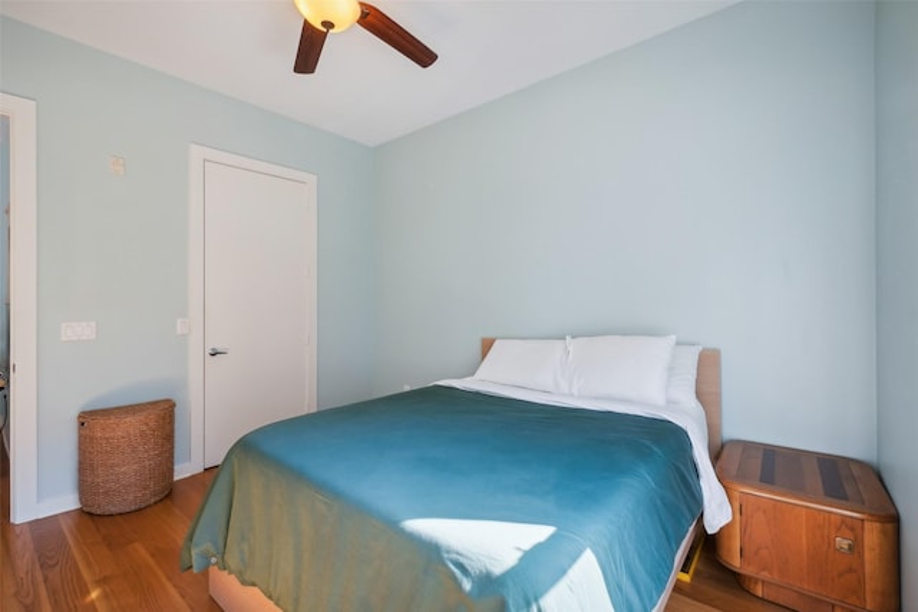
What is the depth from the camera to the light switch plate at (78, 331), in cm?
231.8
